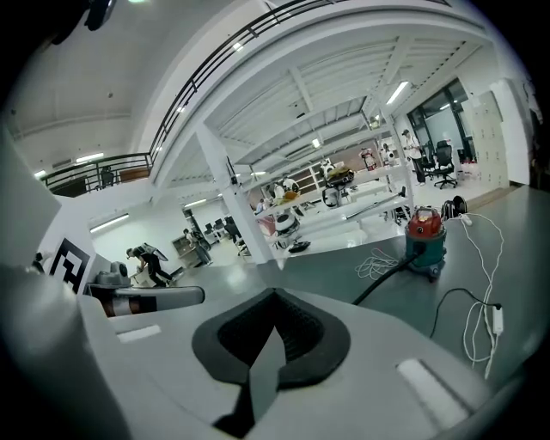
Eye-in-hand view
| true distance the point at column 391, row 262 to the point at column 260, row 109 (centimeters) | 317 |
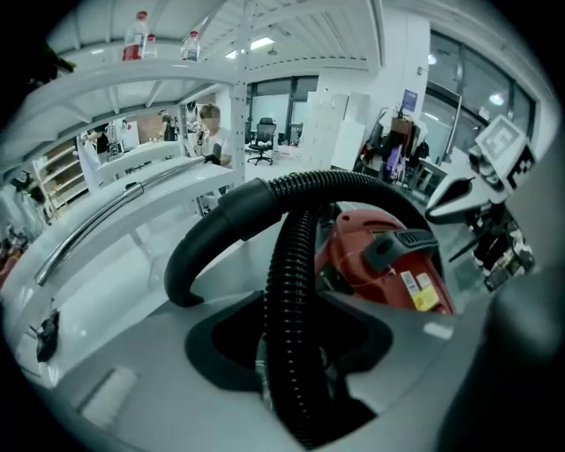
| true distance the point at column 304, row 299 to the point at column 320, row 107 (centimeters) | 356 |
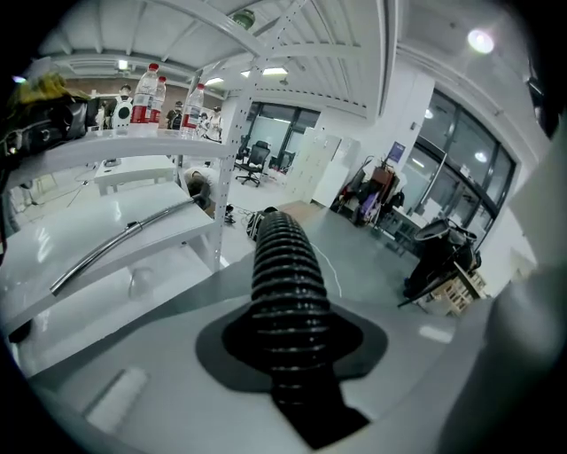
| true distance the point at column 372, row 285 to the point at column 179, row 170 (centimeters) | 207 |
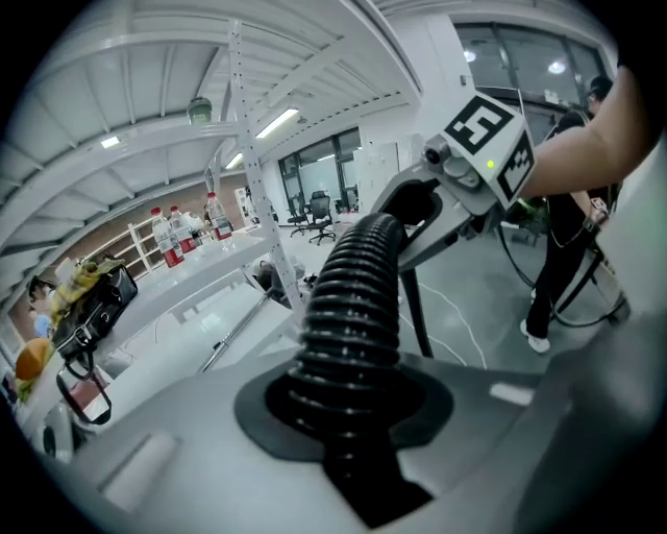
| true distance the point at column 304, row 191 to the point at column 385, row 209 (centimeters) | 541 |
